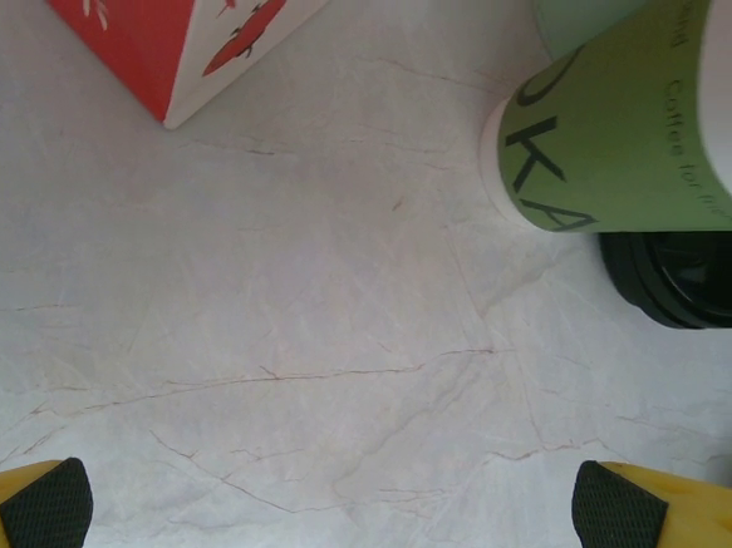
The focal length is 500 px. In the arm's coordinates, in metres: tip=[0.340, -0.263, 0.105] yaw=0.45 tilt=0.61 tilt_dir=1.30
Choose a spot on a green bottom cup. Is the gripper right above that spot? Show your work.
Green bottom cup: pixel (612, 138)
Going straight down, the gripper lands at: (225, 403)
Offset right in the picture ≈ 0.098 m
Offset up in the picture ≈ 0.083 m
Picture right, in the arm's axes = (cos(yaw), sin(yaw)) = (cos(0.45), sin(0.45)) = (0.900, 0.435)
Picture up, in the arm's axes = (-sin(yaw), cos(yaw)) = (-0.435, 0.900)
Move = offset right × picture right + offset up × picture up = 0.098 × (0.900, 0.435) + 0.083 × (-0.435, 0.900) = (0.052, 0.117) m
New position = tip + move = (0.340, -0.263) + (0.052, 0.117) = (0.392, -0.146) m
Distance to move = √(0.052² + 0.117²) = 0.128 m
Lined up (within 0.02 m)? 0.128 ≥ 0.02, so no
